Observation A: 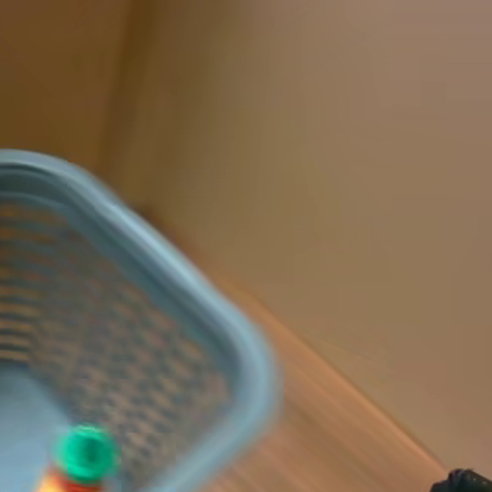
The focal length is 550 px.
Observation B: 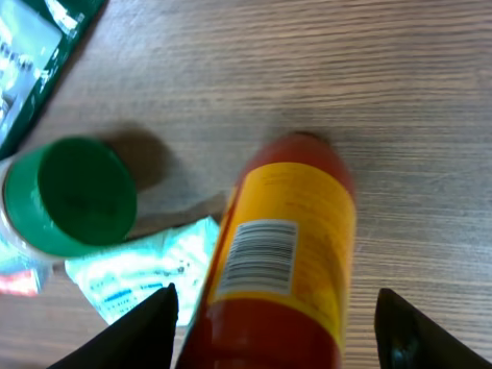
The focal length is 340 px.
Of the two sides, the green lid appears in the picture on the left.
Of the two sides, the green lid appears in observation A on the left.
